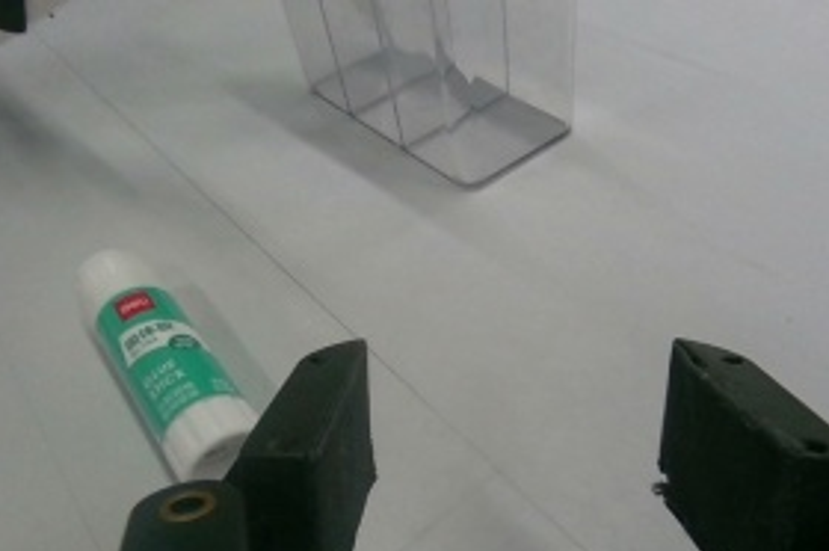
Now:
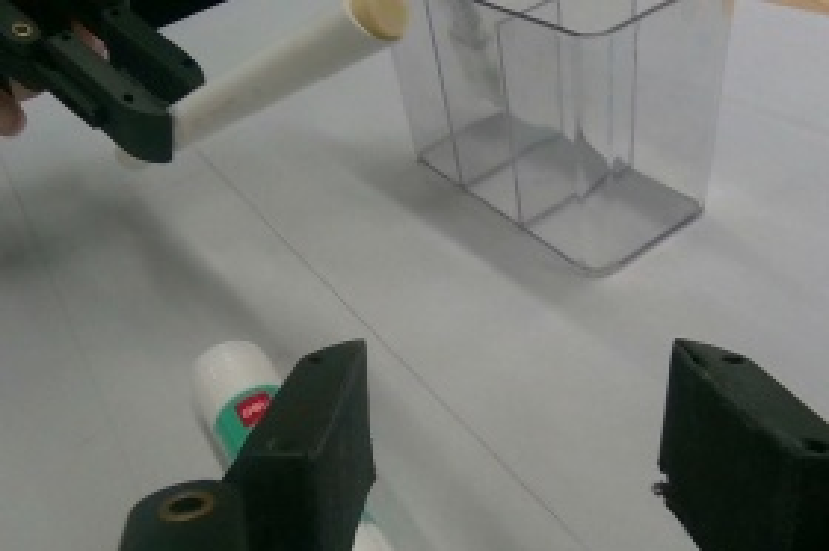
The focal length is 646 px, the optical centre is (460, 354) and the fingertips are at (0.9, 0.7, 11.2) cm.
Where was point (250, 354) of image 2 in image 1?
[132, 263]
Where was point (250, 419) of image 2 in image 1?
[128, 315]
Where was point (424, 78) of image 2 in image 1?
[309, 13]
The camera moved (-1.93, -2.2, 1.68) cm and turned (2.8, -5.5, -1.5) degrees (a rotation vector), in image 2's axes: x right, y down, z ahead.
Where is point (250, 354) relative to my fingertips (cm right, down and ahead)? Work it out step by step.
Same point in image 1: (132, 263)
Lens distortion: small
Without the rotation = (132, 263) rotated by (-2.8, 5.5, 1.5) degrees = (210, 291)
Shift in y = 291 - 354 = -63 px
Pixels from centre = 291 - 354 = -63 px
Depth = (focal length * move down - pixels from centre * move ahead) / shift = (646 * (-2.2) - (-63) * 1.68) / (-63) = (-1421.2 - (-105.84)) / (-63) = -1315.36 / (-63) = 20.9 cm
Right of the camera = (x - centre x) * depth / focal length = (250 - 460) * 20.9 / 646 = -6.8 cm
Down from the camera = (y - centre y) * depth / focal length = (354 - 354) * 20.9 / 646 = 0.0 cm
From the fingertips = (right, down, depth) - fingertips = (-6.8, 0.0, 20.9) - (0.9, 0.7, 11.2) = (-7.7, -0.7, 9.7) cm
Would the fingertips close on that exact spot? no
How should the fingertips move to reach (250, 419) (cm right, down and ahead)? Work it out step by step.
Same point in image 1: (128, 315)
Lens distortion: small
Without the rotation = (128, 315) rotated by (-2.8, 5.5, 1.5) degrees = (204, 340)
Shift in y = 340 - 419 = -79 px
Pixels from centre = 340 - 354 = -14 px
Depth = (focal length * move down - pixels from centre * move ahead) / shift = (646 * (-2.2) - (-14) * 1.68) / (-79) = (-1421.2 - (-23.52)) / (-79) = -1397.68 / (-79) = 17.7 cm
Right of the camera = (x - centre x) * depth / focal length = (250 - 460) * 17.7 / 646 = -5.8 cm
Down from the camera = (y - centre y) * depth / focal length = (419 - 354) * 17.7 / 646 = 1.8 cm
From the fingertips = (right, down, depth) - fingertips = (-5.8, 1.8, 17.7) - (0.9, 0.7, 11.2) = (-6.7, 1.1, 6.5) cm
Would the fingertips close on that exact spot? no
